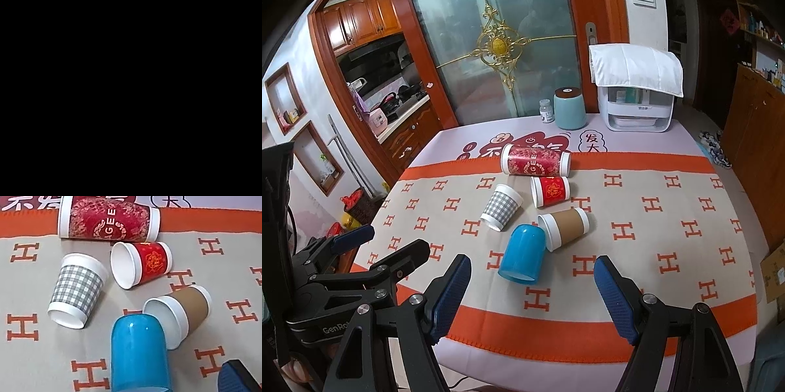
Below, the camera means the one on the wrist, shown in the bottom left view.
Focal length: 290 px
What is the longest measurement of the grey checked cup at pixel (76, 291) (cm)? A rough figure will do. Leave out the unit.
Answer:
11
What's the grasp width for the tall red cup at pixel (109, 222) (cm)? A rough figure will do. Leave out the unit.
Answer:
7
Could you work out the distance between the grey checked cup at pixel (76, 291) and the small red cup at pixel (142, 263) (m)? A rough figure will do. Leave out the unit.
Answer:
0.11
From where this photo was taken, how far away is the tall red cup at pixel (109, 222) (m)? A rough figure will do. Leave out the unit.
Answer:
0.46
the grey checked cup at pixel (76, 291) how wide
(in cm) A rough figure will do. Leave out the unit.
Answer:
6
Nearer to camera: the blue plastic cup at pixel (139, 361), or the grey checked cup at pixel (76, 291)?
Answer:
blue plastic cup
